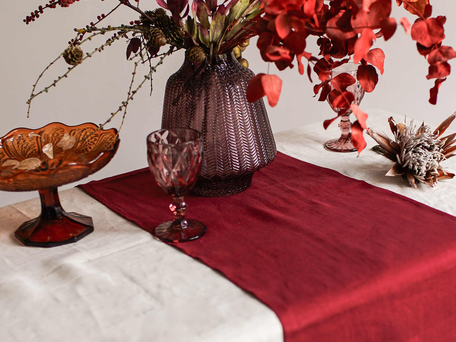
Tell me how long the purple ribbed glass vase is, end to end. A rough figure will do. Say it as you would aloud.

twenty-five centimetres

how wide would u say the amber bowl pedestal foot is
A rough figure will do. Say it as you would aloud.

thirteen centimetres

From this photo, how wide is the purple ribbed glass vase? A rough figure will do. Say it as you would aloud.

eighteen centimetres

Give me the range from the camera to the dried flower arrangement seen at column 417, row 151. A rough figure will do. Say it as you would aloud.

one hundred sixty-five centimetres

